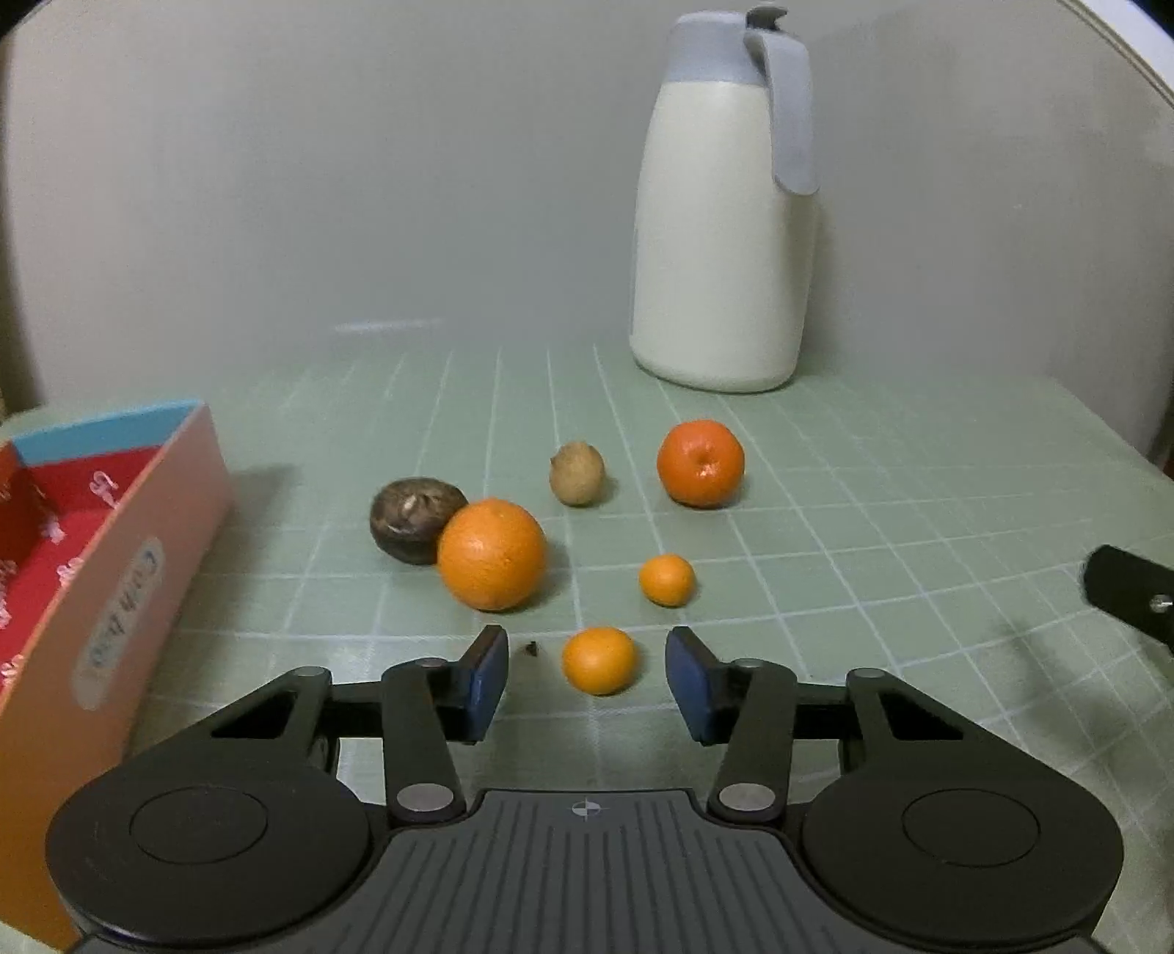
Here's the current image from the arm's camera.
### Does nudging the dark brown round fruit at (x=413, y=508) toward the left edge of the picture mean closing in on the tiny orange fruit at (x=601, y=657) sideways?
no

### If the tiny orange fruit at (x=601, y=657) is going to bump into the dark brown round fruit at (x=413, y=508) by moving sideways, it has to move which way in the picture, right or left?
left

### If someone viewed this photo upside down, would the dark brown round fruit at (x=413, y=508) look lower than the tiny orange fruit at (x=601, y=657) to them?
yes

